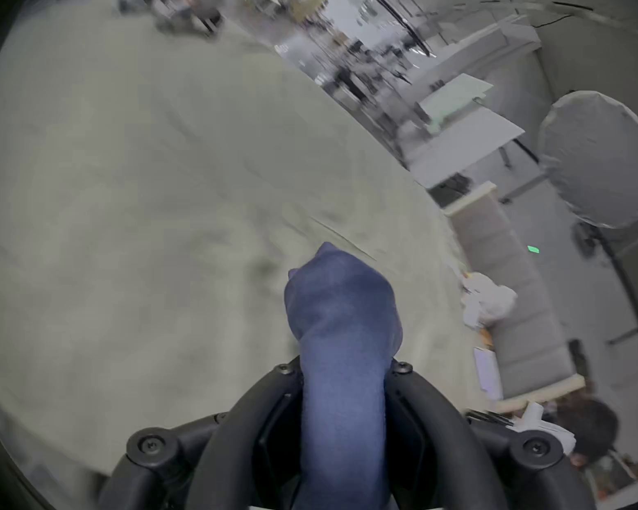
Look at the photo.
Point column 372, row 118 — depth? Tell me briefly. Close to 3644 mm.
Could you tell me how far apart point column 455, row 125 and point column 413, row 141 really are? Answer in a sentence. They're about 865 mm apart.
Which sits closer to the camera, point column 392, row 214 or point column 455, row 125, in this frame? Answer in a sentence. Point column 392, row 214 is closer.
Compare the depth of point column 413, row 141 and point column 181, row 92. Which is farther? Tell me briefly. Point column 413, row 141.
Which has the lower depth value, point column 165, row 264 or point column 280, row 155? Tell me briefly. Closer: point column 165, row 264
